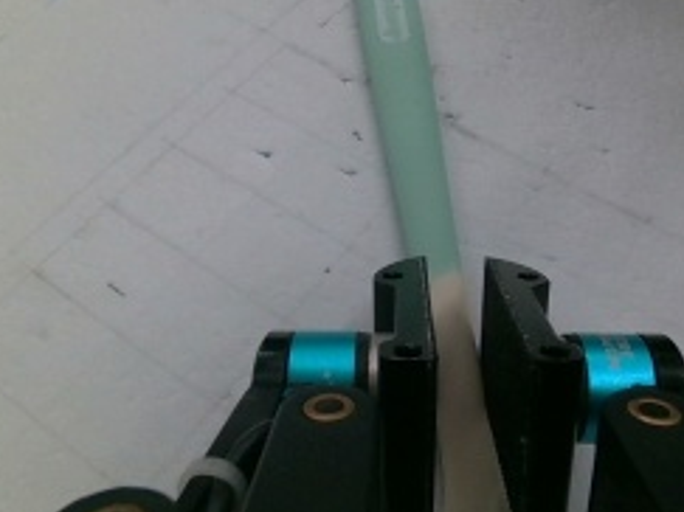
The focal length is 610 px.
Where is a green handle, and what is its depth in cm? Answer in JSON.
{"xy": [387, 9], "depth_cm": 15.3}
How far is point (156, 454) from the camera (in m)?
0.10
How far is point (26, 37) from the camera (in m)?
0.15
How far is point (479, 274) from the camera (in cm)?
10.5
